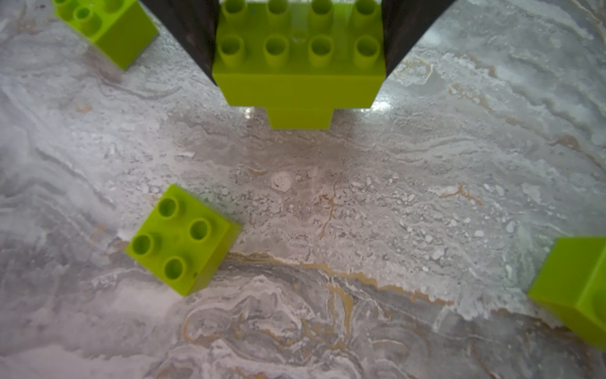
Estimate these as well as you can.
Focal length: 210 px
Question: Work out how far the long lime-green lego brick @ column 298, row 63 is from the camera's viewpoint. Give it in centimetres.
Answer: approximately 8 centimetres

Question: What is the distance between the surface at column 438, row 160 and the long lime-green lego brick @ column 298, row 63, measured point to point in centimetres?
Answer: approximately 8 centimetres

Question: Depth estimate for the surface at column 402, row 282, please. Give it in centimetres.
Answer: approximately 10 centimetres

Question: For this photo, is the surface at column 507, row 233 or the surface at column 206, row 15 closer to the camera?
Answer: the surface at column 206, row 15

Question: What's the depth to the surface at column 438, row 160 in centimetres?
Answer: approximately 11 centimetres

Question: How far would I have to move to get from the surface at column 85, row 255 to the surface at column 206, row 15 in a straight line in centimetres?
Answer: approximately 12 centimetres

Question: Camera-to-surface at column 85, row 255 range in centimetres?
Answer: approximately 11 centimetres

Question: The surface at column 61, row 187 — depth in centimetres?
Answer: approximately 11 centimetres

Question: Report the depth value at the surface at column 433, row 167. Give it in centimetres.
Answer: approximately 11 centimetres

